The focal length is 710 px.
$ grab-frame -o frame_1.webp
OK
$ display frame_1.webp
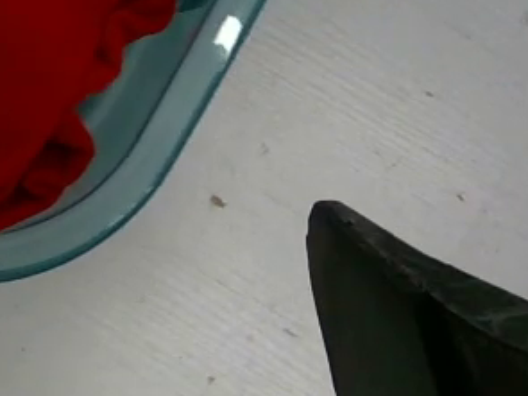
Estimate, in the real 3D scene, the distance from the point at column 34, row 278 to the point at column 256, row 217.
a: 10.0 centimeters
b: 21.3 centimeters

a

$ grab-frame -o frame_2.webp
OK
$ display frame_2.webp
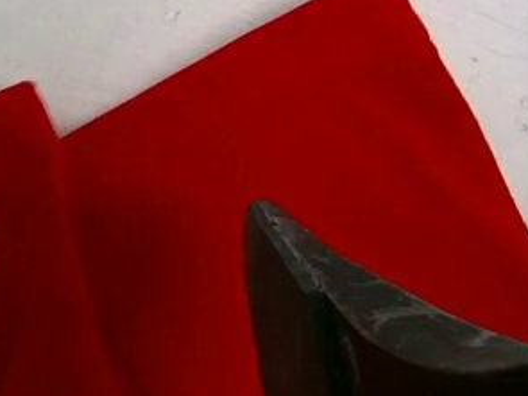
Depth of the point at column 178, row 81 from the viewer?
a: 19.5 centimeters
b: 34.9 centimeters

a

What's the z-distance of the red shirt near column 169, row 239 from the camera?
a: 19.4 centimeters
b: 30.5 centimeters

a

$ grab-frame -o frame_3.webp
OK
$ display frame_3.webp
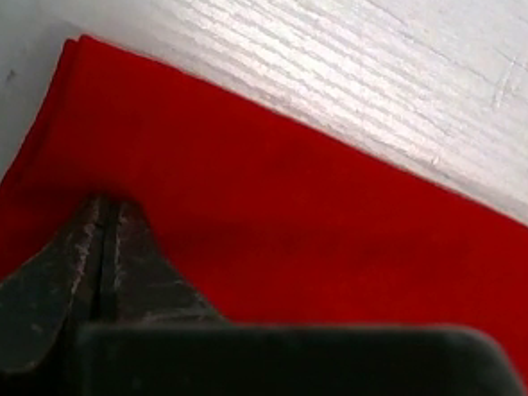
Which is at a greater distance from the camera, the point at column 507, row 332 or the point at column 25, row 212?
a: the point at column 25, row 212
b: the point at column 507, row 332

b

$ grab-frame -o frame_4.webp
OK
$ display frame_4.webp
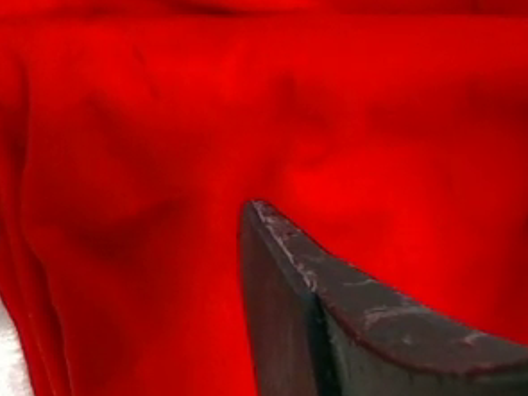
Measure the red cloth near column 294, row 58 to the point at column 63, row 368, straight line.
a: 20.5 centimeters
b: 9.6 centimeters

b

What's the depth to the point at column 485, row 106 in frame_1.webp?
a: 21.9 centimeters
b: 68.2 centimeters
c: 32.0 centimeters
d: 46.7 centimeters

c

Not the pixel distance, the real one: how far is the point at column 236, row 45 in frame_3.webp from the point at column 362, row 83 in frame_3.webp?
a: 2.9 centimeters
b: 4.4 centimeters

a

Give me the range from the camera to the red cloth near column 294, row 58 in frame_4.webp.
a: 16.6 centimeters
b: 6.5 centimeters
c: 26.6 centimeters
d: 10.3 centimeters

a

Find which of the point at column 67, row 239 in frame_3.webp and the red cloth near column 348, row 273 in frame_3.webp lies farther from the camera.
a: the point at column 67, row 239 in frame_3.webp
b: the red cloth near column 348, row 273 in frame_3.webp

b

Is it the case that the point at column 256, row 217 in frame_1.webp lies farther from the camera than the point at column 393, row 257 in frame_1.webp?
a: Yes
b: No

a

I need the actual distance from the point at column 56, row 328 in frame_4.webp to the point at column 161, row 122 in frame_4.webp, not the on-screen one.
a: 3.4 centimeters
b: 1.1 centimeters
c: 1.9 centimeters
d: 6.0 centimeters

d

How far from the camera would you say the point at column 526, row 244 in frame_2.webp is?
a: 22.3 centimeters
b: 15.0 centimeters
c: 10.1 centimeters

a

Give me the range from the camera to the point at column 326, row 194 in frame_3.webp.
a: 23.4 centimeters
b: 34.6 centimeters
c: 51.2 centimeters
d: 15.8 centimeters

d

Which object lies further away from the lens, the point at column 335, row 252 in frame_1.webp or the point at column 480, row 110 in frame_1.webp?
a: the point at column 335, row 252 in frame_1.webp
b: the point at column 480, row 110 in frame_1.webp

b

